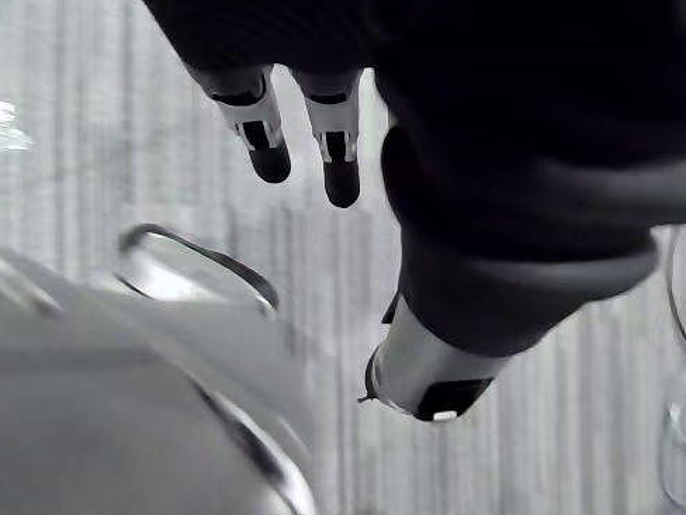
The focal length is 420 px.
### Which one is deeper in the image, the point at (175,99) or the point at (506,459)? Format: JSON
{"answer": "point at (506,459)"}

### distance from camera to the point at (523,514)? I need it in centimetres. Format: JSON
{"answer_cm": 76.0}

### How far is the point at (175,99) from the point at (523,514)? I need it in centimetres. Format: JSON
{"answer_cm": 89.2}

### Let me know the depth of the point at (581,359). I need it in centimetres. Format: JSON
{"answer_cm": 78.8}

